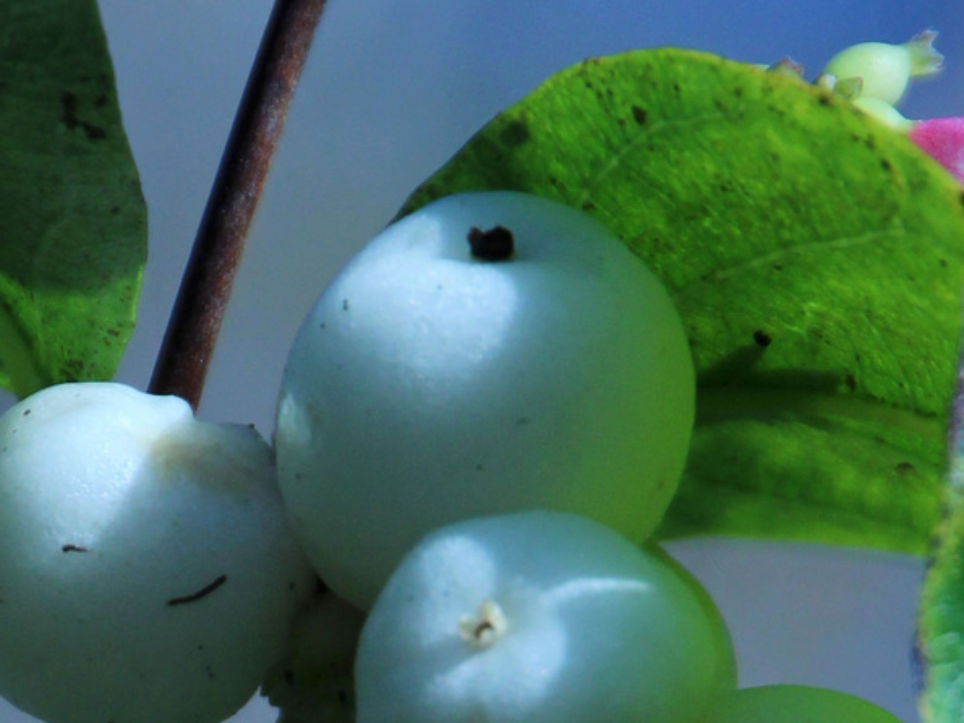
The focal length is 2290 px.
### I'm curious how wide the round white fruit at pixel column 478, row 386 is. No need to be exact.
For the round white fruit at pixel column 478, row 386, the width is 1 cm.

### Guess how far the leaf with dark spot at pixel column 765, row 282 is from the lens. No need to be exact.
In this image, the depth of the leaf with dark spot at pixel column 765, row 282 is roughly 7 cm.

